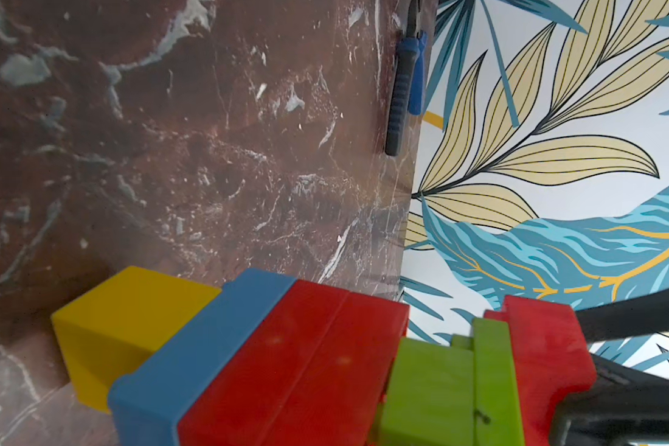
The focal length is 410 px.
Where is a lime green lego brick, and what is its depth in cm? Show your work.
Pixel: (425, 424)
Endpoints: (380, 431), (474, 442)
Span in pixels = sqrt((474 - 380)^2 + (442 - 431)^2) = 95 px
Actual span ≈ 1.9 cm
Distance = focal length * actual span / span in pixels = 410 * 1.9 / 95 = 8.2 cm
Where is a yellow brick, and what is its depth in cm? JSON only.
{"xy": [133, 313], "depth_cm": 12.1}
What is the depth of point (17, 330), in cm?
11.6
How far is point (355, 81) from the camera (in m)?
0.34
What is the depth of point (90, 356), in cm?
12.0
